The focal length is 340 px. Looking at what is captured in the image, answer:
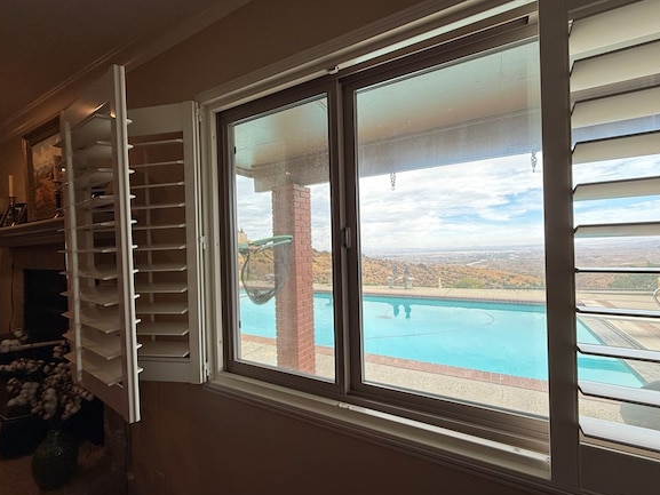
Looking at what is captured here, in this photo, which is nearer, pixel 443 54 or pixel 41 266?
pixel 443 54

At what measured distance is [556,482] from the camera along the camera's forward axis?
2.57 ft

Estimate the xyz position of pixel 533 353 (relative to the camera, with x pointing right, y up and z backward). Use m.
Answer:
(0.58, -0.30, -0.95)

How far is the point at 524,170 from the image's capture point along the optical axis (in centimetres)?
95

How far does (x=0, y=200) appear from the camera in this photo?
307cm

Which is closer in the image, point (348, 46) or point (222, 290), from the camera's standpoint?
point (348, 46)

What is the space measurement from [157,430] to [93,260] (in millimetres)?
932

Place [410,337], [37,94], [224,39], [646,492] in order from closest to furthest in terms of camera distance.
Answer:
[646,492] → [410,337] → [224,39] → [37,94]

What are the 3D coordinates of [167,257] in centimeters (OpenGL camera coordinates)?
(-79, -5, -167)

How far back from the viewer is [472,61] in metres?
1.02

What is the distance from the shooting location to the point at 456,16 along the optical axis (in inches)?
36.5

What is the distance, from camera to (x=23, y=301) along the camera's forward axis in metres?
2.86

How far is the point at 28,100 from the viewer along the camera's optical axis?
2.43 meters

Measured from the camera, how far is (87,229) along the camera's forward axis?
135cm

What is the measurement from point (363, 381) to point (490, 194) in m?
0.77

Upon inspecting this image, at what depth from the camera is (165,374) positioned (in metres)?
1.50

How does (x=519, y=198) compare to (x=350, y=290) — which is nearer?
(x=519, y=198)

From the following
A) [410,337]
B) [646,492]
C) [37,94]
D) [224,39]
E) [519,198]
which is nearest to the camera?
[646,492]

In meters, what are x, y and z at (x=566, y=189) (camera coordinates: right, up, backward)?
(0.53, 0.13, -0.74)

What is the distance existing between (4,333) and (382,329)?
378cm

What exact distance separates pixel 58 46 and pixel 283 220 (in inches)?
60.2

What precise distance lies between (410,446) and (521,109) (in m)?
1.04

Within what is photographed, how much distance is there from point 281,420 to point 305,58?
1.34 m
